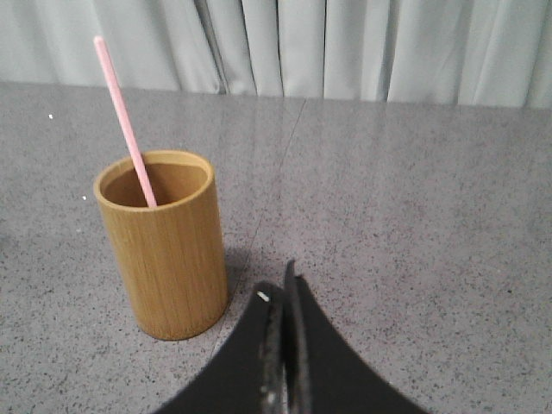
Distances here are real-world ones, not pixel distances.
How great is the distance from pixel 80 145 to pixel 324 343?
0.624 metres

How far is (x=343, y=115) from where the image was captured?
68.6 cm

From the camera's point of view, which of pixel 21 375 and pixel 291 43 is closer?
pixel 21 375

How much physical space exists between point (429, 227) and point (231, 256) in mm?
210

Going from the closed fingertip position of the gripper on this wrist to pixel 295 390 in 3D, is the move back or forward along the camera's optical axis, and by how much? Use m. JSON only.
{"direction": "back", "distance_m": 0.034}

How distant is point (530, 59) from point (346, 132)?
298 mm

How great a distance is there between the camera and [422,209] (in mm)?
475

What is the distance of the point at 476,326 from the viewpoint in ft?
1.133

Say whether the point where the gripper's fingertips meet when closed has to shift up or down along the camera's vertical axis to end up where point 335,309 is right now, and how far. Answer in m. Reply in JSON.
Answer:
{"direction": "down", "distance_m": 0.064}

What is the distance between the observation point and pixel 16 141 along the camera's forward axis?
0.636 m

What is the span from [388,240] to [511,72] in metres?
0.411

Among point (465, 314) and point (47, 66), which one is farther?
point (47, 66)

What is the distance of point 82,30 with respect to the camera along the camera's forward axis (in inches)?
30.27

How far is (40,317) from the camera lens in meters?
0.364

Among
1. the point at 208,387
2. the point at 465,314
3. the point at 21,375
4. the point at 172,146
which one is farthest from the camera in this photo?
the point at 172,146

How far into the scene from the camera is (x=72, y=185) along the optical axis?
21.05 inches

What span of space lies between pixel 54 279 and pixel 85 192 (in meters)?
0.148

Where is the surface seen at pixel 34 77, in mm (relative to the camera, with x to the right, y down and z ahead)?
(-466, -235, 839)

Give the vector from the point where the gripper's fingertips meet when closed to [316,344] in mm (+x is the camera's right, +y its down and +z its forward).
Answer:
(5, -4, -36)

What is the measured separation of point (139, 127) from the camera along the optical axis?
66.7cm

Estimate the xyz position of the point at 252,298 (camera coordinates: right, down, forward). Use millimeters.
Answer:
(-5, 24, 102)

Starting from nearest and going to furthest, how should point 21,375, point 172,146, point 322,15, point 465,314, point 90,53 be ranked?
point 21,375 → point 465,314 → point 172,146 → point 322,15 → point 90,53

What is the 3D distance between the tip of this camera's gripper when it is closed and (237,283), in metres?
0.280

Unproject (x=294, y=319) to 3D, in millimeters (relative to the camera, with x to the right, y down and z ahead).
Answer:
(5, 26, 91)

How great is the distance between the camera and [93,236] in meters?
0.450

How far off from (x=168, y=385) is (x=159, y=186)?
5.87 inches

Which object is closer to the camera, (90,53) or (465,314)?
(465,314)
